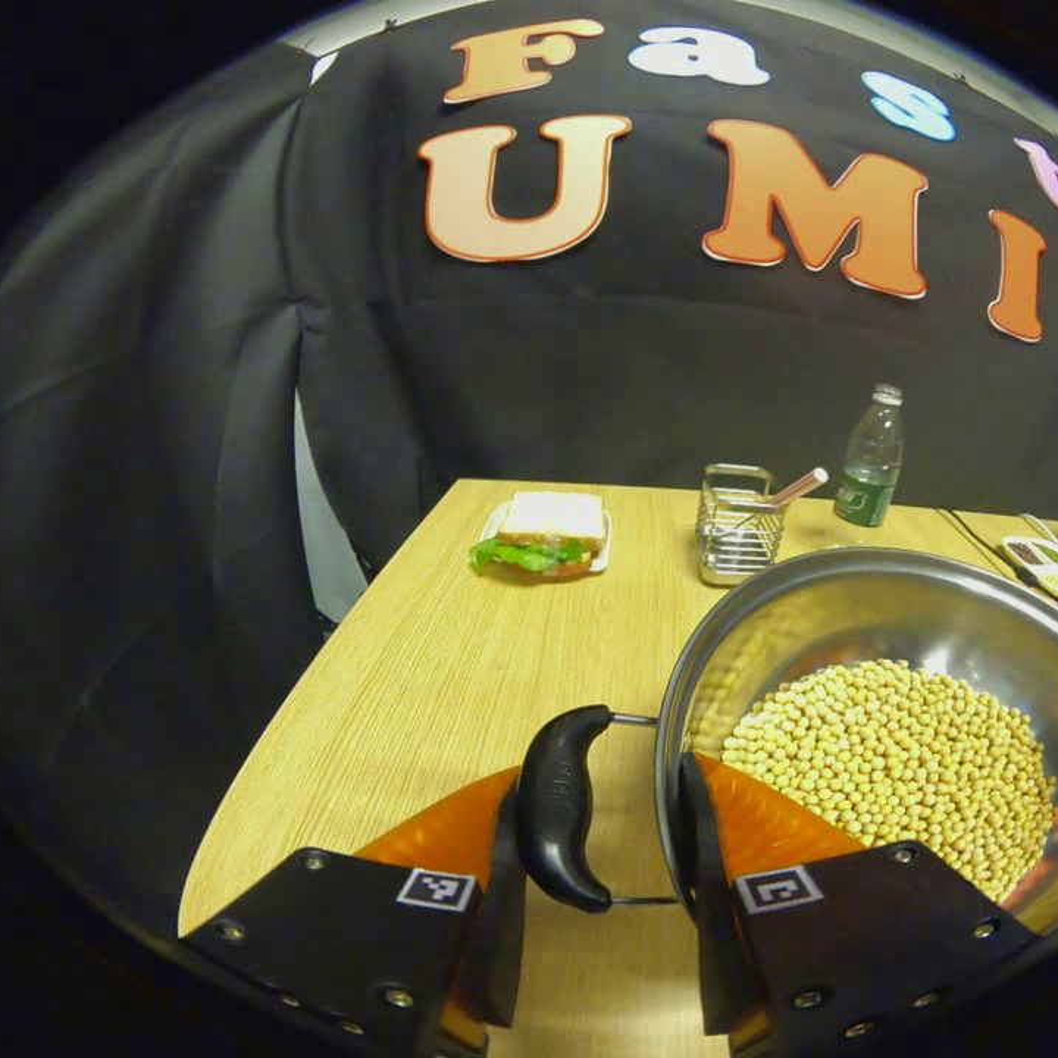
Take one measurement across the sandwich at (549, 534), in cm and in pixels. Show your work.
Physical span ≈ 10.9 cm
Edge pixels: (494, 534), (606, 534)
Apparent span = 606 − 494 = 112 px
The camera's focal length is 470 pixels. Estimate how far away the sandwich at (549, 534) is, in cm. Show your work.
Depth = focal length × physical span / apparent span = 470 × 10.9 / 112 = 45.7 cm
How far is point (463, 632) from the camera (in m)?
0.382
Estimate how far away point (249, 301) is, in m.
0.444
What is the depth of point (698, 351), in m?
0.643
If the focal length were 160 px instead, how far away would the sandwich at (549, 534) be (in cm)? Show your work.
Depth = focal length × physical span / apparent span = 160 × 10.9 / 112 = 15.6 cm
